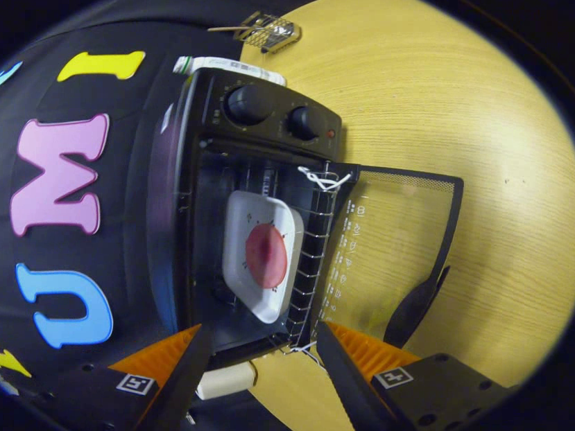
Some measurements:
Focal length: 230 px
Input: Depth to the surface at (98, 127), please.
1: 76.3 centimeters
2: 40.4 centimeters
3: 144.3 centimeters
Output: 2
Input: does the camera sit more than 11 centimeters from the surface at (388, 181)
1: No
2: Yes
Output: 2
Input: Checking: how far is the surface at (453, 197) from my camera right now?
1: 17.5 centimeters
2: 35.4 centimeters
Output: 1
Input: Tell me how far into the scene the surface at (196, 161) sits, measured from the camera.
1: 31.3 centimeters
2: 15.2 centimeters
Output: 2
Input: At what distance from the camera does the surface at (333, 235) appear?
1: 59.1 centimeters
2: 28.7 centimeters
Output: 2
